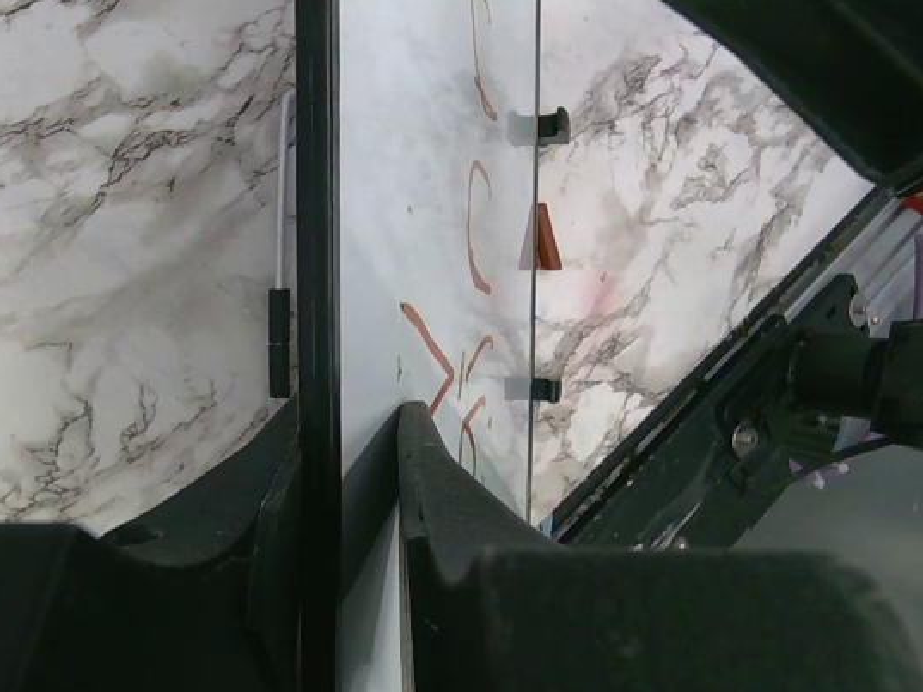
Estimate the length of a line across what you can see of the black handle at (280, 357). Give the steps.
Actual size ~ 5.3 cm
Edges: (280, 289), (280, 397)
Size in pixels = 397 - 289 = 108 px
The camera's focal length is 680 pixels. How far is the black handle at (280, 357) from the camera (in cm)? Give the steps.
Distance = focal length * actual size / size in pixels = 680 * 5.3 / 108 = 33.4 cm
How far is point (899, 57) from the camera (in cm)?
15.3
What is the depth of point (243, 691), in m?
0.080
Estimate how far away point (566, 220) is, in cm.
41.9
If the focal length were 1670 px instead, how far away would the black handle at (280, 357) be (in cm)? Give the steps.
Distance = focal length * actual size / size in pixels = 1670 * 5.3 / 108 = 82.0 cm
